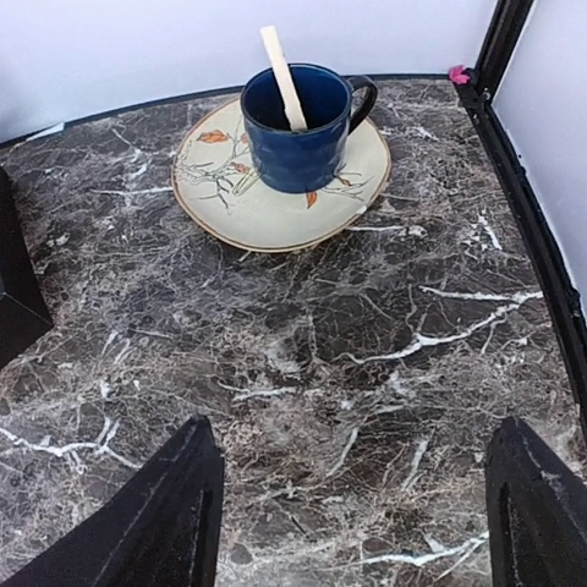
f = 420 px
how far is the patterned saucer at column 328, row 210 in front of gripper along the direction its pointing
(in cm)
30.2 cm
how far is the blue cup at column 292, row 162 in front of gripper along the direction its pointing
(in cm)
28.1 cm
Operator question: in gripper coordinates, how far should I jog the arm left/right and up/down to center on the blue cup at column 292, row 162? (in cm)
Left by 4.9 cm and up by 4.1 cm
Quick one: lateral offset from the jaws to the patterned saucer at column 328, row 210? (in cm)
Left by 2.2 cm
